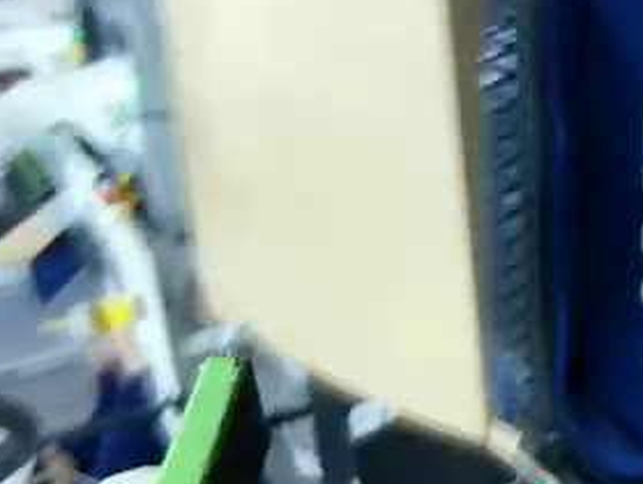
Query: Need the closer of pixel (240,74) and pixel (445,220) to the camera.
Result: pixel (445,220)
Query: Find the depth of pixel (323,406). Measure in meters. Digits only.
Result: 2.053
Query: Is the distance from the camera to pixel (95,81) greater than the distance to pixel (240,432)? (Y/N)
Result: Y
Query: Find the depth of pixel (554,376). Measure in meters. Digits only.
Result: 0.246
